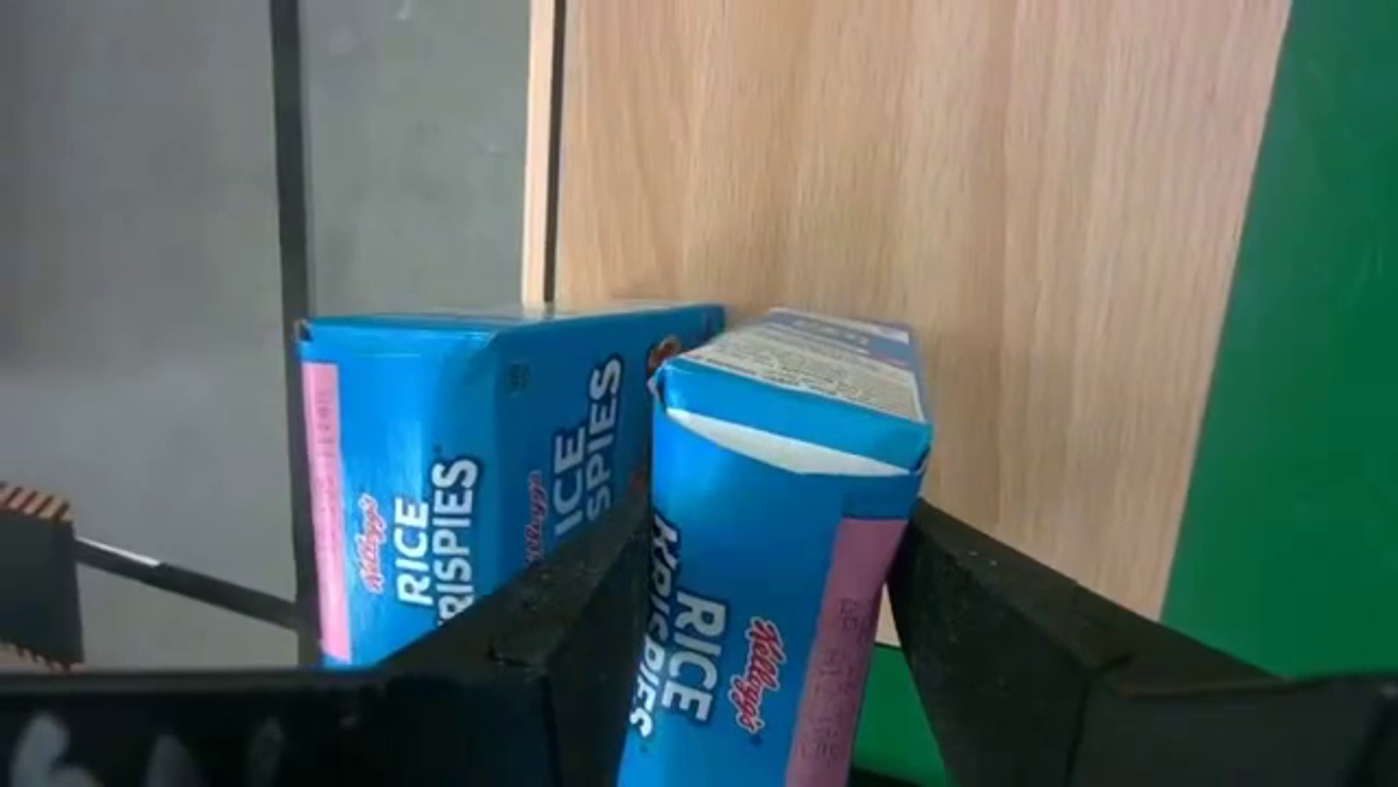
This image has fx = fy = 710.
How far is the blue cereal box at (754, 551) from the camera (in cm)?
9.2
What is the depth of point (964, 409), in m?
0.204
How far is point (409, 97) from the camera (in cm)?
123.5
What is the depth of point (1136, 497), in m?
0.193
